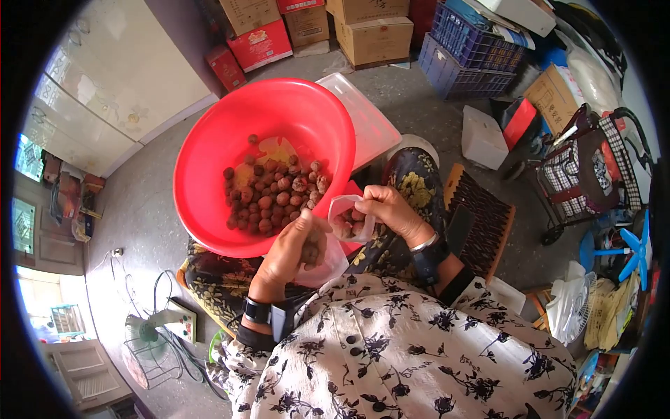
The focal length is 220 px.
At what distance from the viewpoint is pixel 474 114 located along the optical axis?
2.898 feet

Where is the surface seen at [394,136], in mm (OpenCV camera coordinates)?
(170, -240, 631)

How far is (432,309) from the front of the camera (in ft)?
0.812

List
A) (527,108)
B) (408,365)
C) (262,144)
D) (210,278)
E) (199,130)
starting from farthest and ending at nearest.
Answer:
(527,108) → (262,144) → (199,130) → (210,278) → (408,365)

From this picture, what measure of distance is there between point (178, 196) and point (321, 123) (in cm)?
44.2

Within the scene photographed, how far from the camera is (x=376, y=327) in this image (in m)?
0.245

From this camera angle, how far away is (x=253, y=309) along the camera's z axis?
0.291 metres

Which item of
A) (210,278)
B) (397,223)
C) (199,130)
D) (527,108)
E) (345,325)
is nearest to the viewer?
(345,325)

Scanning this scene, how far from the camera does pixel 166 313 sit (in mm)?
811

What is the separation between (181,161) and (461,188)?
2.720ft

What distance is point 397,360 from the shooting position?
0.193 metres

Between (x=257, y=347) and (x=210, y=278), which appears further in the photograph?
(x=210, y=278)

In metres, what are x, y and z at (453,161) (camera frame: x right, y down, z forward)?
(0.518, -0.239, 0.869)

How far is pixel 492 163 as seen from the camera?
78.6 cm

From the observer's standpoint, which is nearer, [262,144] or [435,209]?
[435,209]

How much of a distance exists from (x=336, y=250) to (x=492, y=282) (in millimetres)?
534

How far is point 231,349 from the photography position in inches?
10.95

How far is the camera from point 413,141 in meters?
0.803

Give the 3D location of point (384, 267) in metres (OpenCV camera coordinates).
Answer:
(0.089, 0.110, 0.419)

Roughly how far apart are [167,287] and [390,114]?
154.9 cm

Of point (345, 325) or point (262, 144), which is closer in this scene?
point (345, 325)

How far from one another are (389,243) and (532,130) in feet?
4.050

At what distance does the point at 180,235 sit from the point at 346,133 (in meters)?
1.126
